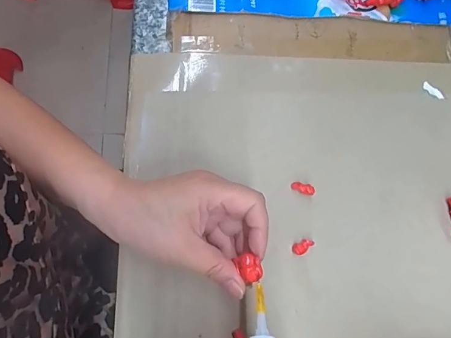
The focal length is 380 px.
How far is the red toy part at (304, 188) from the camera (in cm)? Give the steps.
Edges: (290, 185), (315, 191)
Real size: about 2.1 cm
Size in pixels = sqrt((315 - 290)^2 + (191 - 185)^2) = 26 px
Depth = focal length * real size / size in pixels = 380 * 2.1 / 26 = 30.7 cm
